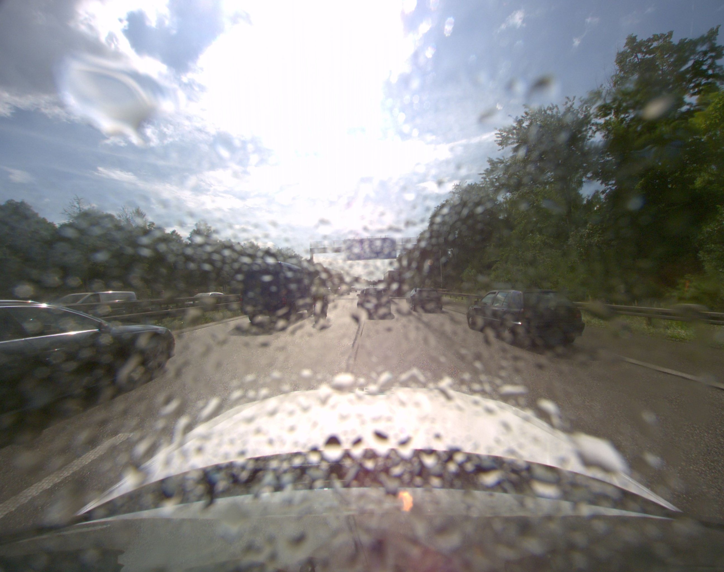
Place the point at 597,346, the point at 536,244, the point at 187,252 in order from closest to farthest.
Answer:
the point at 597,346, the point at 536,244, the point at 187,252

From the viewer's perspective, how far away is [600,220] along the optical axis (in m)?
16.2

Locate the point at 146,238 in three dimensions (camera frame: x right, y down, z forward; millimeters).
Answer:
(-43184, -8942, 52936)

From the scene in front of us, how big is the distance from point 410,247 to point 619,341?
35354 mm

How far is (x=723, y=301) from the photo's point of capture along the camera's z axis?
904cm

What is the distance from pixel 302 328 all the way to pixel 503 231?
42.8 metres

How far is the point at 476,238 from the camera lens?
4075 cm

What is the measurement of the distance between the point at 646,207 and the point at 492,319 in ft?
40.3

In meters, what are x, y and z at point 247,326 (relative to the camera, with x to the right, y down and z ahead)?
(-4.83, 1.67, 10.95)

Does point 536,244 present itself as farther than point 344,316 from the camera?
Yes

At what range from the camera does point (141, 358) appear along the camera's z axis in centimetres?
452

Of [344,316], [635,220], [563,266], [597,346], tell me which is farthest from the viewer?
[563,266]

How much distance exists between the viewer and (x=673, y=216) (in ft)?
44.0

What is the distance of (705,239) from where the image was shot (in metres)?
10.8

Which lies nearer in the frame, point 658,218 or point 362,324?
point 362,324

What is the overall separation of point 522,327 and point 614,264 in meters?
14.0

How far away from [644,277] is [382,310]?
42.1 ft

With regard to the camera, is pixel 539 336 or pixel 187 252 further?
pixel 187 252

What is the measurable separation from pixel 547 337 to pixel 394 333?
13.5 ft

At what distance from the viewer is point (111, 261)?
60411 mm

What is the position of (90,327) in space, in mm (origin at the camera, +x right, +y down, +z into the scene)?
(-3822, 584, 3744)

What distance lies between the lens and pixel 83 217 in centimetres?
4571

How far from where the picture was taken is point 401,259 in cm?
4157
